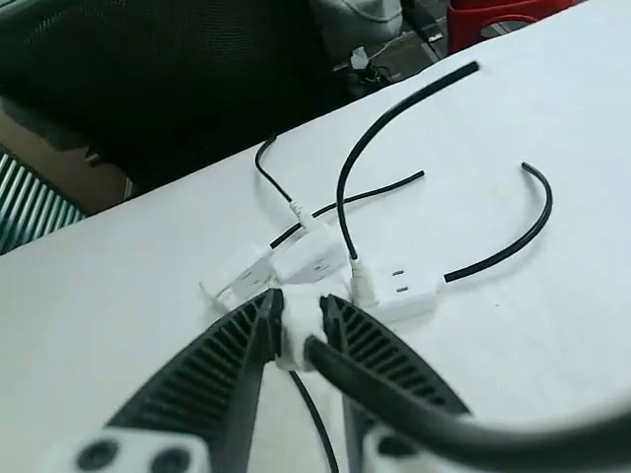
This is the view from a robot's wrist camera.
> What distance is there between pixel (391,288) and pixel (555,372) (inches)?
4 in.
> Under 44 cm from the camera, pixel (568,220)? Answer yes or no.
Yes.
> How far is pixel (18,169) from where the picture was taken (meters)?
0.68 m.
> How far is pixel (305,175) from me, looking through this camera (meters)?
0.38 m.
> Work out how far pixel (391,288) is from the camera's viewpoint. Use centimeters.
27 cm.
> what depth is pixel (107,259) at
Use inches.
16 in.
